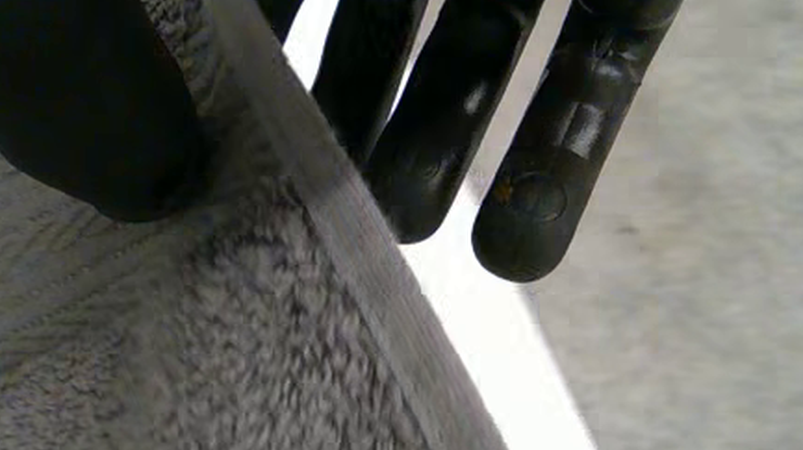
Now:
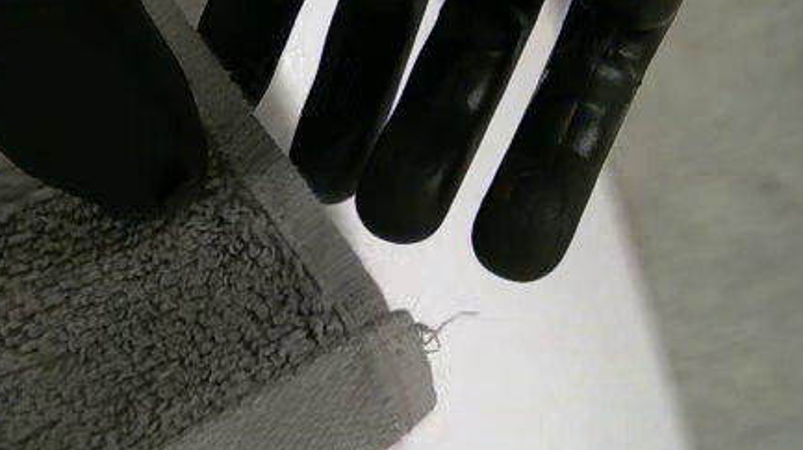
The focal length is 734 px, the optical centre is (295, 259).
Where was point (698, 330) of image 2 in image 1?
[593, 362]
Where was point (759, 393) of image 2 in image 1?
[654, 412]
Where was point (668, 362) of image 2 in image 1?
[574, 393]
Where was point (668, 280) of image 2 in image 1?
[560, 320]
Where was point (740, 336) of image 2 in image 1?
[629, 363]
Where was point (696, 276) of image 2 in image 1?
[582, 314]
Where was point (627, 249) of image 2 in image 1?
[520, 297]
